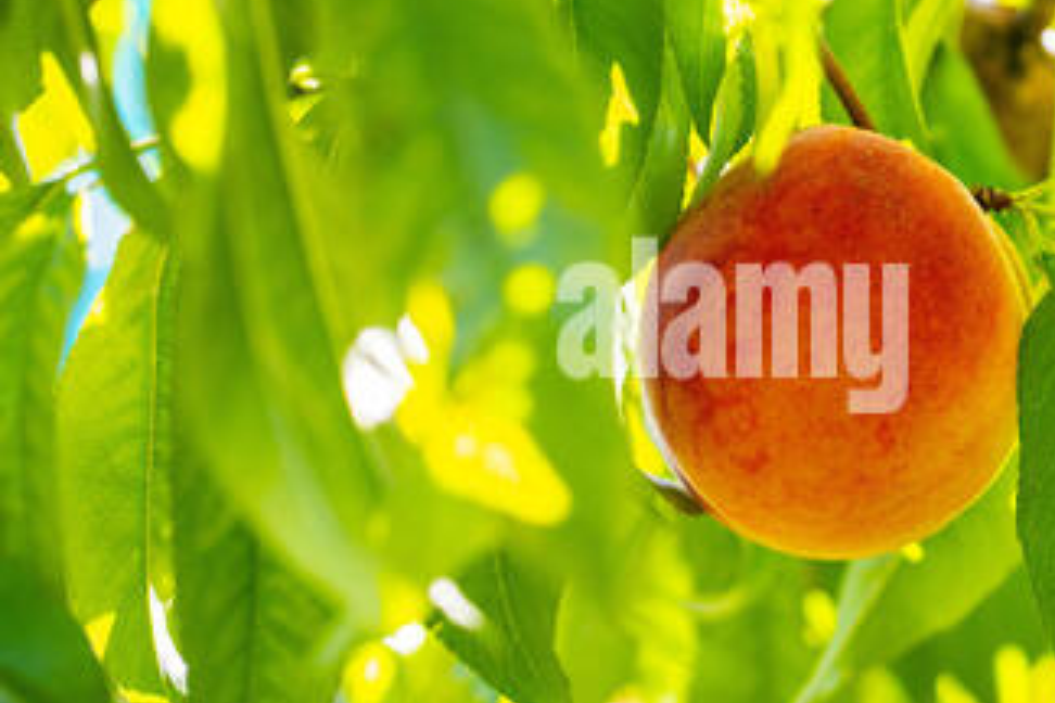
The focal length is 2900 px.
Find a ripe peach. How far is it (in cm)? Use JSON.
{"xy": [828, 414], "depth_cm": 51.3}
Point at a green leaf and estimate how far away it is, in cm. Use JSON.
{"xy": [271, 327], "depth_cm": 34.6}
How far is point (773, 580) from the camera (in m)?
0.694
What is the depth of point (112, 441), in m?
0.523
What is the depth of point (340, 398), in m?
0.354
